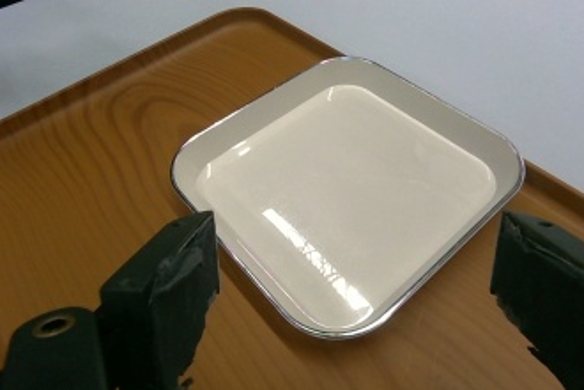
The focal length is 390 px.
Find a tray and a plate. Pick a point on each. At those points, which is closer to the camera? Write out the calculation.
Tray: at (64, 178), depth ≈ 24.3 cm
Plate: at (347, 187), depth ≈ 22.0 cm
Depths: 22.0 < 24.3
Answer: plate
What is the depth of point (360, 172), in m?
0.23
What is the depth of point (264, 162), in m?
0.24
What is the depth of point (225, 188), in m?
0.23
